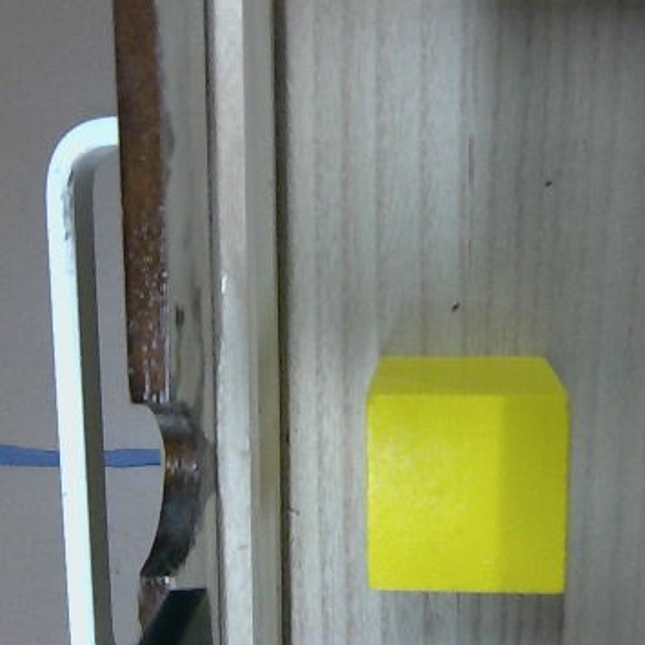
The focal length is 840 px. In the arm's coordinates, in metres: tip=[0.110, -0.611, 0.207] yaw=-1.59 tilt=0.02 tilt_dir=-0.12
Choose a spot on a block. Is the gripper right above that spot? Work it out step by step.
Block: at (467, 433)
Spot straight below the gripper: (450, 523)
Error right in the image ≈ 0.005 m
Error up in the image ≈ 0.022 m
Image right, in the arm's axes = (cos(yaw), sin(yaw)) = (cos(-1.59), sin(-1.59)) = (-0.019, -1.000)
Image up, in the arm's axes = (-sin(yaw), cos(yaw)) = (1.000, -0.019)
Move = error right · image right + error up · image up = 0.005 · (-0.019, -1.000) + 0.022 · (1.000, -0.019) = (0.022, -0.005) m
Target = tip + move = (0.110, -0.611) + (0.022, -0.005) = (0.132, -0.616) m
Distance to move = √(0.022² + (-0.005)²) = 0.023 m
Lined up (within 0.02 m)? 0.023 ≥ 0.02, so no
